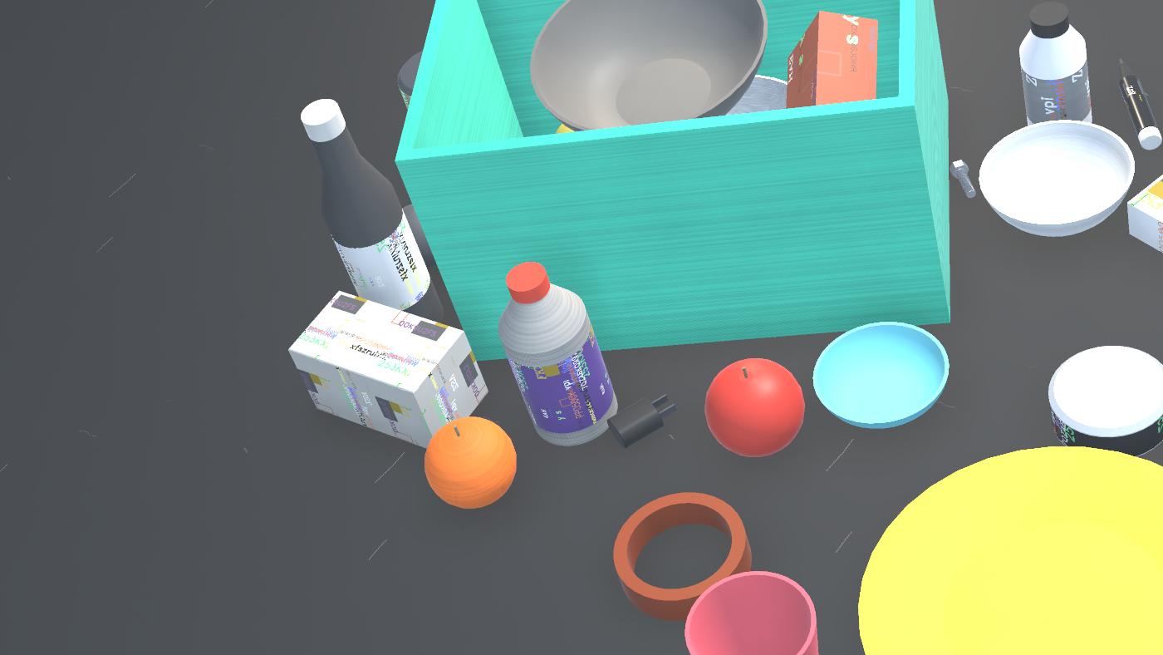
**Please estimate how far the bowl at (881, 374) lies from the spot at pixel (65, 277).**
About 0.77 meters, straight-line.

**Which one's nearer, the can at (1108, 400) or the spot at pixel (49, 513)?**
The nearer one is the can at (1108, 400).

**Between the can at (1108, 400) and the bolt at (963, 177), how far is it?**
Roughly 0.29 meters.

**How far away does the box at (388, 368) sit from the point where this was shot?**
About 1.59 meters.

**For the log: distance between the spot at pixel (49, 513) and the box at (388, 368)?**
Somewhere around 0.32 meters.

